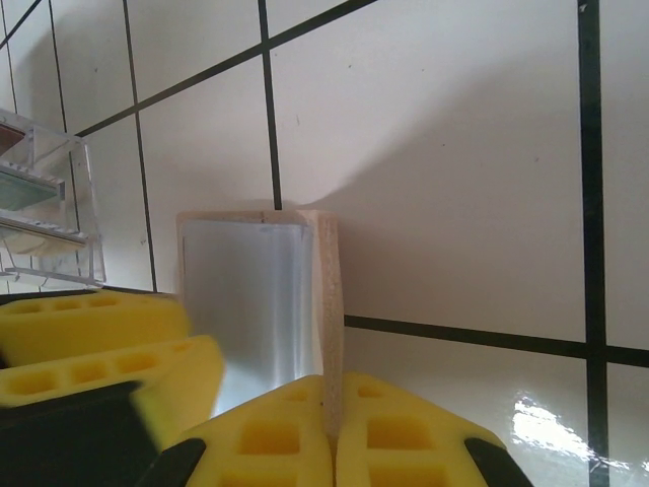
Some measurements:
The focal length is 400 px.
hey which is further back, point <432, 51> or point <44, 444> point <432, 51>
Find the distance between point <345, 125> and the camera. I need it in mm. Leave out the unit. 128
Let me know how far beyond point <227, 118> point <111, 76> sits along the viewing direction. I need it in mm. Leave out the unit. 59
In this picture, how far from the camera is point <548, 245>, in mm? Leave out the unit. 95
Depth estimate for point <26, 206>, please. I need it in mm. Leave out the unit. 248
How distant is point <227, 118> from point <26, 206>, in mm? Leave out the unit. 171
